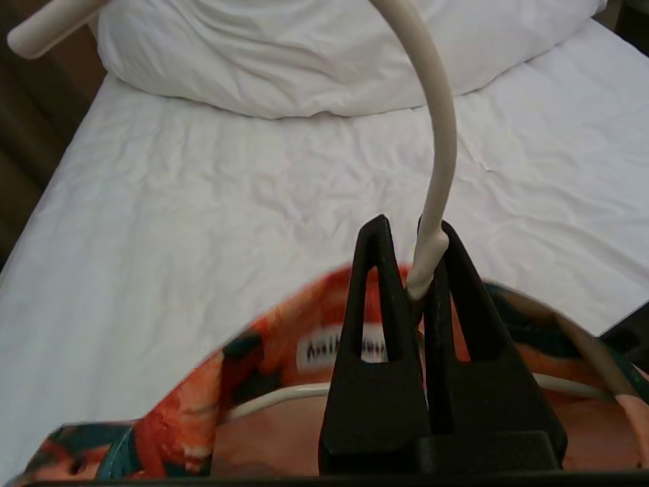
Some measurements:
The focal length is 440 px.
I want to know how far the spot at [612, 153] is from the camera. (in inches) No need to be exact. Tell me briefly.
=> Around 24 inches.
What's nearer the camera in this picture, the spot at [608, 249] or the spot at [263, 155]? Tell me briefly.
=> The spot at [608, 249].
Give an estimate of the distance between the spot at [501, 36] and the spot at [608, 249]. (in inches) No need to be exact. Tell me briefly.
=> Looks like 19 inches.
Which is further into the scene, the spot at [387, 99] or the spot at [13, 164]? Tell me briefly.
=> The spot at [13, 164], it's more distant.
